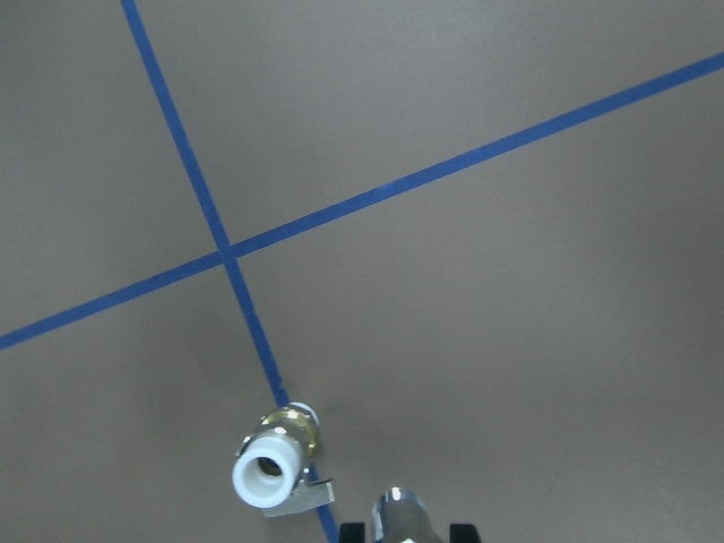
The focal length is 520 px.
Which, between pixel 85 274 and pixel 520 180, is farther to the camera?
pixel 85 274

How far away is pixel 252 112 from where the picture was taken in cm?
37.0

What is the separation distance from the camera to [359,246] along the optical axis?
36.7cm

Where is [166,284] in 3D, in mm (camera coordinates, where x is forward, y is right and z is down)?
(377, -141, 11)

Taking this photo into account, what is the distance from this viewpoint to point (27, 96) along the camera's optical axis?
379 mm

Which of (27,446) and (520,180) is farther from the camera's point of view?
(27,446)

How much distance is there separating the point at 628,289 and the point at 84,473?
414 mm

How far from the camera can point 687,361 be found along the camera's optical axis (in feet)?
1.156

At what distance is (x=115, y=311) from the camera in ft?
1.249

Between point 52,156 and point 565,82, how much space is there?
36.9 centimetres

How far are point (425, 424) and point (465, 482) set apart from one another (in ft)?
0.162

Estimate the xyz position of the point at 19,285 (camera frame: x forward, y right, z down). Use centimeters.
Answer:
(38.5, -25.3, 1.2)

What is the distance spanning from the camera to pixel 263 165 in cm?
37.1

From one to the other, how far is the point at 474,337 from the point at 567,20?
8.87 inches

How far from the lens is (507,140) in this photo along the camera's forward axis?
0.358m

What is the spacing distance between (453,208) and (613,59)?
0.481 feet

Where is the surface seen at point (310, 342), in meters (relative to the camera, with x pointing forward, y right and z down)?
(0.373, -0.037, 0.052)

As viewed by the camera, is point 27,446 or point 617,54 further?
point 27,446

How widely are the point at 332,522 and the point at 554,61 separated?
0.358 meters

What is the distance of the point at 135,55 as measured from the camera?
0.372 m

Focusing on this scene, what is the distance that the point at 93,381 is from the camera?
38.5cm
